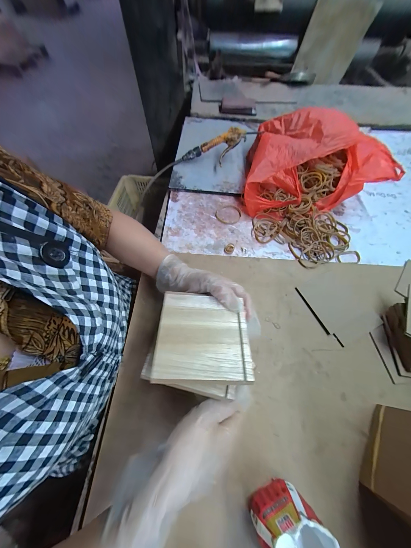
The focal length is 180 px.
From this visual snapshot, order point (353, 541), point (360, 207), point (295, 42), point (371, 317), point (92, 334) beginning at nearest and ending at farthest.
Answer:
point (92, 334), point (353, 541), point (371, 317), point (360, 207), point (295, 42)

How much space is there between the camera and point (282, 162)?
46.7 centimetres

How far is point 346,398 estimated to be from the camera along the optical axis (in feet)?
0.961

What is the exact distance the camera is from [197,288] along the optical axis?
0.874ft

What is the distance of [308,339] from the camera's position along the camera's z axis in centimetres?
33.6

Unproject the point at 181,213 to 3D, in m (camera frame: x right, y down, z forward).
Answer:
(-0.062, -0.158, 0.462)

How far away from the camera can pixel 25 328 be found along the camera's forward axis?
0.145 metres

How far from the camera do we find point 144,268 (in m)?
0.329

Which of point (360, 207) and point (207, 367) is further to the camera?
point (360, 207)

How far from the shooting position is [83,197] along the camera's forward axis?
10.52 inches

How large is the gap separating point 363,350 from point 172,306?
362mm

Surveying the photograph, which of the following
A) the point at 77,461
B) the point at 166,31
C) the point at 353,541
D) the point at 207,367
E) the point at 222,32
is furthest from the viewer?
the point at 222,32

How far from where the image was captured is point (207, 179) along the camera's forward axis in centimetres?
51.8

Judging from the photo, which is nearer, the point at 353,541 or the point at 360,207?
the point at 353,541

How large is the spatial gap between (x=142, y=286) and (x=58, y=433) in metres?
0.225

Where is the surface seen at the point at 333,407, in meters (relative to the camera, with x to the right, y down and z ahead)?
(0.206, 0.215, 0.287)

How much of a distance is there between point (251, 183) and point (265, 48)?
1.025 m

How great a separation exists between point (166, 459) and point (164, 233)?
385 mm

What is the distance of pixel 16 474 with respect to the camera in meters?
0.134

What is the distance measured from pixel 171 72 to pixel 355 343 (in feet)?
3.690

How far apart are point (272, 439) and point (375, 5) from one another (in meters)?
1.742

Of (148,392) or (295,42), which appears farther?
(295,42)

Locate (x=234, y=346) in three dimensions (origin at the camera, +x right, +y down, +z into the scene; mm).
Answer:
(35, 86, 212)
